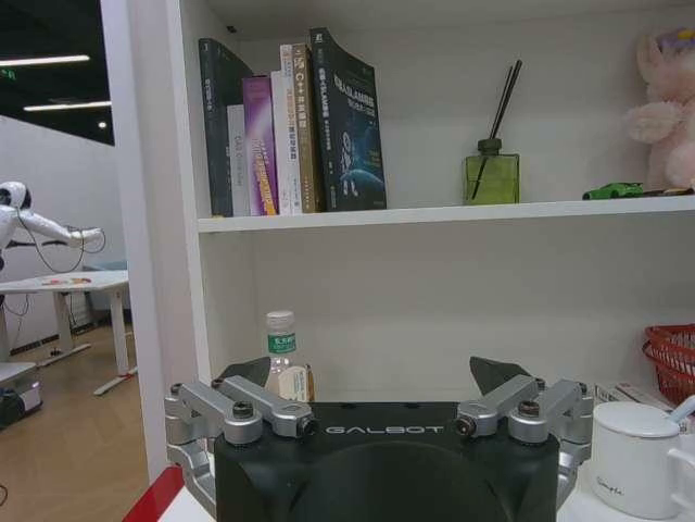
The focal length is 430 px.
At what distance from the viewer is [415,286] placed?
32.10 inches

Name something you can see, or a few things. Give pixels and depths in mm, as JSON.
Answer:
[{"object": "white mug", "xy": [634, 457], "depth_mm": 457}]

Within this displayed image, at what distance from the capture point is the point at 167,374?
34.18 inches

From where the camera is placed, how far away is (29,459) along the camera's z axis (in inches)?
83.39

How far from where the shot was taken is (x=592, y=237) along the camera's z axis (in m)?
0.779

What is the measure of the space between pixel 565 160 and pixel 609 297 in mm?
267

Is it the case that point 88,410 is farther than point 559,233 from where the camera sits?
Yes

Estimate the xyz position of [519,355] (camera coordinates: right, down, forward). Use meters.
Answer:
(0.313, 0.162, 0.787)

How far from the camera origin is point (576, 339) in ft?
2.632

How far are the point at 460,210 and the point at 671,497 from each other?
38.8 centimetres

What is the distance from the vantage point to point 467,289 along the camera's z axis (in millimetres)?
808

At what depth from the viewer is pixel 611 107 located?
748 mm

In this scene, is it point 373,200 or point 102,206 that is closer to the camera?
point 373,200

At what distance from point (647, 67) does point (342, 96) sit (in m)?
0.502

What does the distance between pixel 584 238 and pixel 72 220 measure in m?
4.234

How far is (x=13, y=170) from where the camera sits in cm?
409.3

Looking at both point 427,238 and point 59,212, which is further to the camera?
point 59,212

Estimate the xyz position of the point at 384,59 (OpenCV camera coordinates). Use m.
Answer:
(0.063, -0.374, 0.766)
